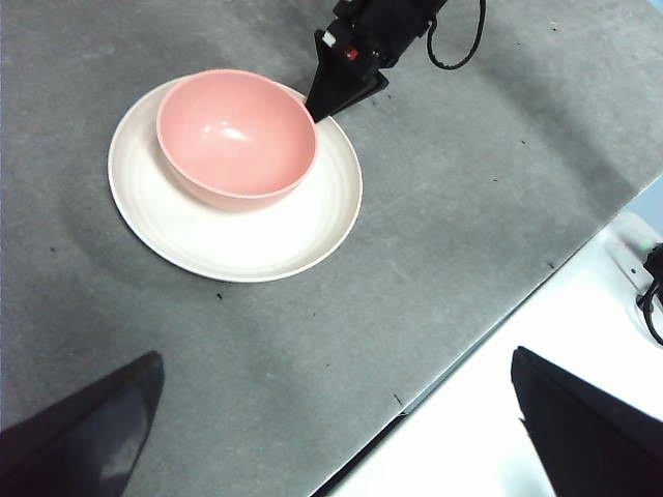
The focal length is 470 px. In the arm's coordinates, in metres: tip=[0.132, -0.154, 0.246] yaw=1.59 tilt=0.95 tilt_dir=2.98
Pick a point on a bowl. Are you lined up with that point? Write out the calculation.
Bowl: pixel (235, 133)
Where the gripper would land if lowered straight down: (260, 478)
Offset right in the image ≈ -0.049 m
Offset up in the image ≈ 0.279 m
Image right, in the arm's axes = (cos(yaw), sin(yaw)) = (cos(1.59), sin(1.59)) = (-0.019, 1.000)
Image up, in the arm's axes = (-sin(yaw), cos(yaw)) = (-1.000, -0.019)
Move = offset right × image right + offset up × image up = -0.049 × (-0.019, 1.000) + 0.279 × (-1.000, -0.019) = (-0.278, -0.054) m
Target = tip + move = (0.132, -0.154) + (-0.278, -0.054) = (-0.146, -0.208) m
Distance to move = √((-0.278)² + (-0.054)²) = 0.283 m
Lined up (within 0.02 m)? 0.283 ≥ 0.02, so no
